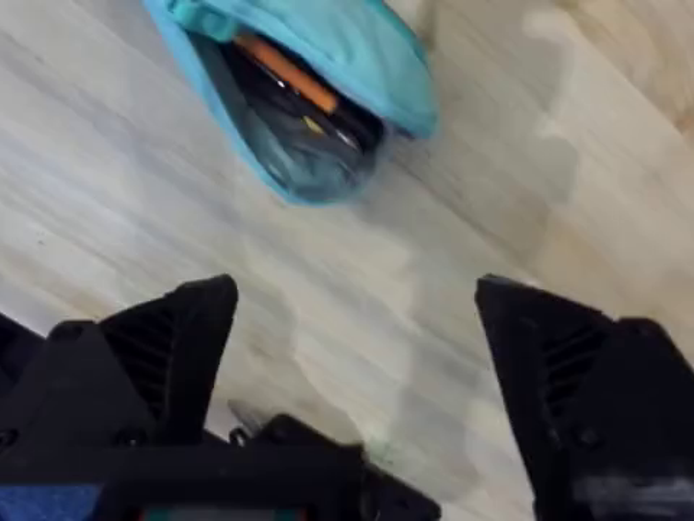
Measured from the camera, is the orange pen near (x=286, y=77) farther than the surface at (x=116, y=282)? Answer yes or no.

no

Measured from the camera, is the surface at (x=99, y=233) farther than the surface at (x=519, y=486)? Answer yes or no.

no

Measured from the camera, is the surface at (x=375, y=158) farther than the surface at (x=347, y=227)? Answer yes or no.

no

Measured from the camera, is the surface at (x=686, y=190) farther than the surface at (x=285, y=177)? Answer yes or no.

yes

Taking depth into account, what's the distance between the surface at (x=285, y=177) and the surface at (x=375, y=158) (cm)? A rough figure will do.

approx. 6 cm

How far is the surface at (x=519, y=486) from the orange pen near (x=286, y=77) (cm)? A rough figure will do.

approx. 44 cm

